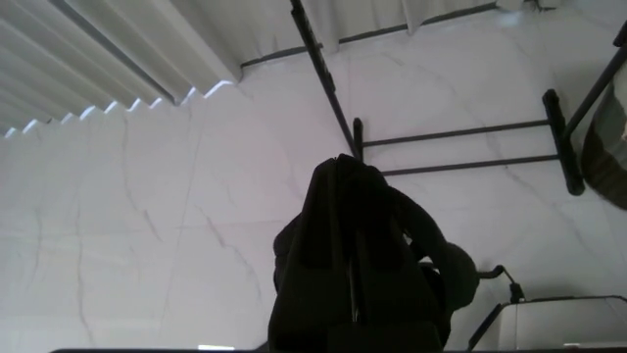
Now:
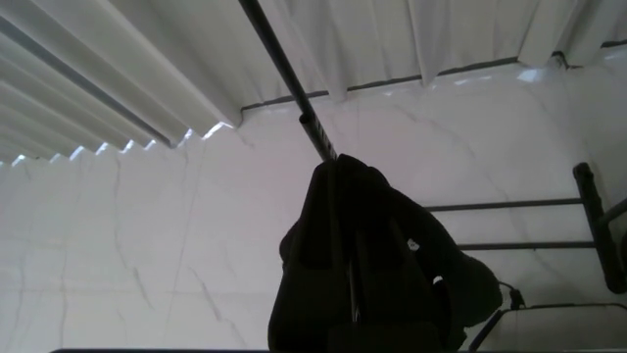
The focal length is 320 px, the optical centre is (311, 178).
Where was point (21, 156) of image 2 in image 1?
[33, 121]
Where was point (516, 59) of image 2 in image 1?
[495, 4]
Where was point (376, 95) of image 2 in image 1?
[366, 46]
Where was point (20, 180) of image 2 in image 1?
[32, 143]
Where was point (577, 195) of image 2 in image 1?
[545, 117]
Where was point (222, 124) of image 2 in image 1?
[223, 82]
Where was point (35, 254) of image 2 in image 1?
[51, 205]
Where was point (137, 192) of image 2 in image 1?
[145, 145]
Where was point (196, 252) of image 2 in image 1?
[201, 191]
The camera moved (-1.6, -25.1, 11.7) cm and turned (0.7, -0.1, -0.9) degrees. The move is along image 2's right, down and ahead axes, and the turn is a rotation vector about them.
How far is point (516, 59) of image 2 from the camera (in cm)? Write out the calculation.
Match in image 1: (495, 4)
Lens distortion: small
With the camera's turn undone = (495, 4) rotated by (-0.7, 0.1, 0.9) degrees = (497, 12)
Parallax in y = 12 - 59 = -47 px
Pixels from centre = 12 - 178 = -166 px
Depth = (focal length * move down - pixels from centre * move ahead) / parallax = (320 * (-25.1) - (-166) * 11.7) / (-47) = (-8032 - (-1942.2)) / (-47) = -6089.8 / (-47) = 129.6 cm
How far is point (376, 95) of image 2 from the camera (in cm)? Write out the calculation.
Match in image 1: (366, 46)
Lens distortion: small
With the camera's turn undone = (366, 46) rotated by (-0.7, 0.1, 0.9) degrees = (368, 51)
Parallax in y = 51 - 95 = -44 px
Pixels from centre = 51 - 178 = -127 px
Depth = (focal length * move down - pixels from centre * move ahead) / parallax = (320 * (-25.1) - (-127) * 11.7) / (-44) = (-8032 - (-1485.9)) / (-44) = -6546.1 / (-44) = 148.8 cm
